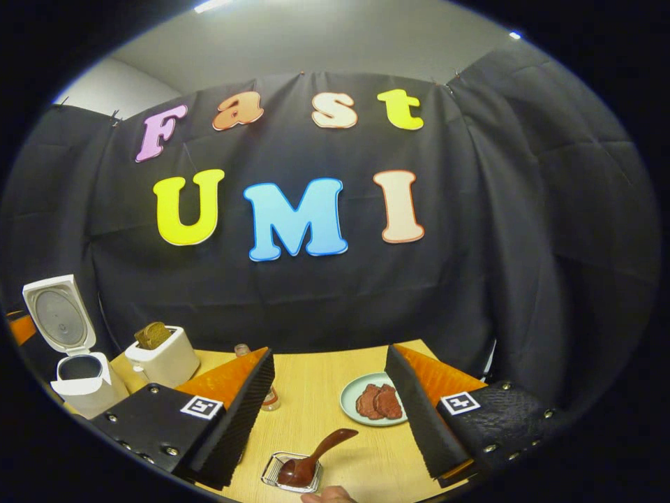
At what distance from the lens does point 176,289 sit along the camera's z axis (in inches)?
25.89

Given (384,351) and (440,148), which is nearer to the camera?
(384,351)

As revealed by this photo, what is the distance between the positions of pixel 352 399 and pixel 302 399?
0.116m

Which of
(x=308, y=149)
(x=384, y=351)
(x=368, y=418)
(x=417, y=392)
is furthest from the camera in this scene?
(x=308, y=149)

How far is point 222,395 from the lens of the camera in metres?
0.072

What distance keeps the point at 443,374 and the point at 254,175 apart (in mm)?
789

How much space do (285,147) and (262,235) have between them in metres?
0.372

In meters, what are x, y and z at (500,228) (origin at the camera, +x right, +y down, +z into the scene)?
(0.649, -0.108, 0.700)

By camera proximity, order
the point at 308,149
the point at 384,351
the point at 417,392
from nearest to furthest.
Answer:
the point at 417,392 < the point at 384,351 < the point at 308,149

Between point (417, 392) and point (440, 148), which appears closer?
point (417, 392)

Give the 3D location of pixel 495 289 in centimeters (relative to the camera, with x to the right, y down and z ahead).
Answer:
(64.1, 16.7, 71.4)

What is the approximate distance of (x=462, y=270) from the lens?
0.776m

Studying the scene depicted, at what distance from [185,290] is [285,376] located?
0.491 metres

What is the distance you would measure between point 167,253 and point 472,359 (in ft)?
4.488

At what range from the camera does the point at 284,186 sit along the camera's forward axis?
713mm

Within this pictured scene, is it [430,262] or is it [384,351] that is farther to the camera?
[430,262]

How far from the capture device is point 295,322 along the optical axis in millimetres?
715

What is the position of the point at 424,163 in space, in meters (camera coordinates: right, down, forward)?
(0.362, -0.403, 0.784)

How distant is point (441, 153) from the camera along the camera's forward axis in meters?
0.790

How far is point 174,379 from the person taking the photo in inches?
15.07

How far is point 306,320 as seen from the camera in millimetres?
718

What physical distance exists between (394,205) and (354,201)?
0.472 ft

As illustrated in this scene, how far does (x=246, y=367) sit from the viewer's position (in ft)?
0.344
